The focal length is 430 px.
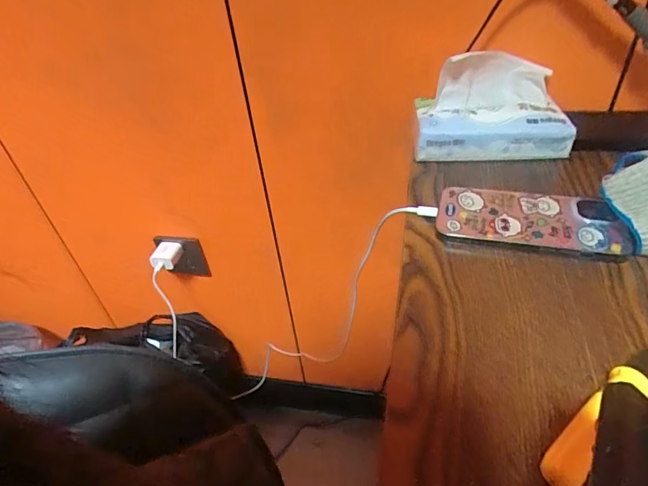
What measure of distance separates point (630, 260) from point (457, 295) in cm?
13.2

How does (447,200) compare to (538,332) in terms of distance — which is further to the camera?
(447,200)

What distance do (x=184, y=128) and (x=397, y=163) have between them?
0.37 m

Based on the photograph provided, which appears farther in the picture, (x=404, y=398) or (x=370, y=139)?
(x=370, y=139)

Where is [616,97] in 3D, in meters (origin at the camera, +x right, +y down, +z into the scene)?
(0.309, -0.154, 0.455)

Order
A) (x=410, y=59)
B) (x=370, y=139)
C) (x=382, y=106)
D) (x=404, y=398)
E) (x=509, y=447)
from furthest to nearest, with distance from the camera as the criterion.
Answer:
(x=370, y=139) > (x=382, y=106) > (x=410, y=59) > (x=404, y=398) > (x=509, y=447)

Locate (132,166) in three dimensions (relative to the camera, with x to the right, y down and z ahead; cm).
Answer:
(-31.2, -12.5, 70.1)

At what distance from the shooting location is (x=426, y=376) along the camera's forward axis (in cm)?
26.7

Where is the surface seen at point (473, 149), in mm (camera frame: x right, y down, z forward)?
(147, -92, 423)

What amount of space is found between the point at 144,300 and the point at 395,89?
0.58 m

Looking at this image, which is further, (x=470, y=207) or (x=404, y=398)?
(x=470, y=207)

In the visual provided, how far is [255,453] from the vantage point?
525 mm

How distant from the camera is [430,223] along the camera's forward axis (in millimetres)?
380

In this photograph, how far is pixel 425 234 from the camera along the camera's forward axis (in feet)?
1.21

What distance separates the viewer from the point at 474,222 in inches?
13.93

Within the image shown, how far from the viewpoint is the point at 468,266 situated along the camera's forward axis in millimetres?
334

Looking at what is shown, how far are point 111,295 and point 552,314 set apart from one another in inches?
29.33

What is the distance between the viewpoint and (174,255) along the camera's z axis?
75.9 centimetres

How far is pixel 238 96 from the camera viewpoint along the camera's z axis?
613mm

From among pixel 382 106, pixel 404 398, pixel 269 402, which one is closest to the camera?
pixel 404 398

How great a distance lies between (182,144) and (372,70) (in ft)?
1.05

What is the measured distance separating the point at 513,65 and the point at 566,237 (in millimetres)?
184

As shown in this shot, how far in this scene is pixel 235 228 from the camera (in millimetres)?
856
